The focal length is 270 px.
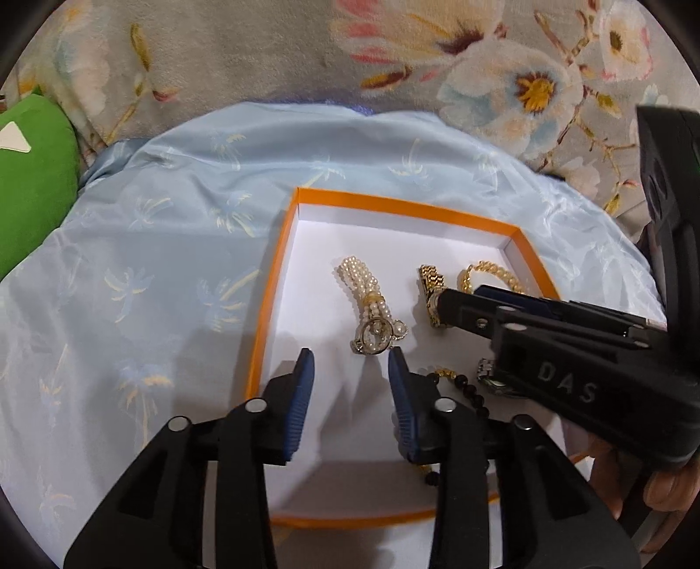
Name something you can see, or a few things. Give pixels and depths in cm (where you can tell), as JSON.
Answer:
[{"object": "pearl bracelet", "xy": [370, 301]}, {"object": "box floor", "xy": [314, 280], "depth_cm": 17.5}]

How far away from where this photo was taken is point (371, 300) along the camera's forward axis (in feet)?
0.528

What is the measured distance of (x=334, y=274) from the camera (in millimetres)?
181

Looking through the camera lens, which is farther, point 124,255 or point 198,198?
point 198,198

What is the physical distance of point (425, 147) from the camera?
227 millimetres

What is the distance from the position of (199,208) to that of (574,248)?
0.413m

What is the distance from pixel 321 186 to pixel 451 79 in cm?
20.9

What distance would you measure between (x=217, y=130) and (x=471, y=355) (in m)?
0.295

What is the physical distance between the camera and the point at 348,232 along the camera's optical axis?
210 mm

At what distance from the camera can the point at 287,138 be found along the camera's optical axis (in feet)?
0.717

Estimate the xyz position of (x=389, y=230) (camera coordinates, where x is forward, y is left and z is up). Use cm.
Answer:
(21.8, -3.3, 4.4)

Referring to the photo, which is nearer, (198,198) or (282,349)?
(282,349)

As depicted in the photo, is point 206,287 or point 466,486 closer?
point 466,486

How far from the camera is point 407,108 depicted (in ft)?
0.884

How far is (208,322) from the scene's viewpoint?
14.2 cm

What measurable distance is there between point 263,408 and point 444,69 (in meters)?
0.342

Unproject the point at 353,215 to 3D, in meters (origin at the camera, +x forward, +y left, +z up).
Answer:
(0.209, -0.003, 0.055)

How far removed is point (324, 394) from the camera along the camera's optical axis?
12.9cm
